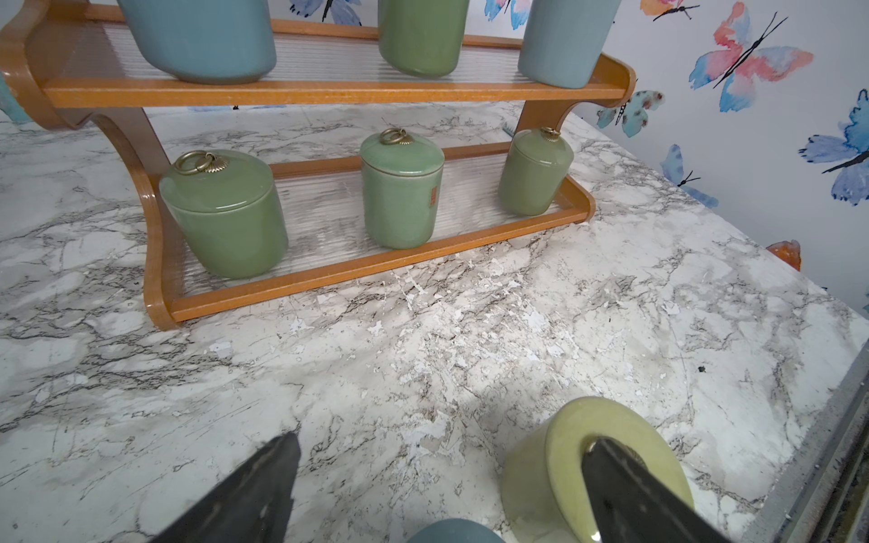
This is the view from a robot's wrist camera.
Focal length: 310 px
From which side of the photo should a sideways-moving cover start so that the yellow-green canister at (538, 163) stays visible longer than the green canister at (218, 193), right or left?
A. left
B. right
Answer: A. left
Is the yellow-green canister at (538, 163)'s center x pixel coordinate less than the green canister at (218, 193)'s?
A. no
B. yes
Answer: A. no
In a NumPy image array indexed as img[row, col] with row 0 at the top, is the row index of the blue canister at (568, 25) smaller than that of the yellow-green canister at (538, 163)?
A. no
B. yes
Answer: B. yes
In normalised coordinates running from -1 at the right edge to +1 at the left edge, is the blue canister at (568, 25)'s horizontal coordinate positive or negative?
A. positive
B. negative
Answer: B. negative
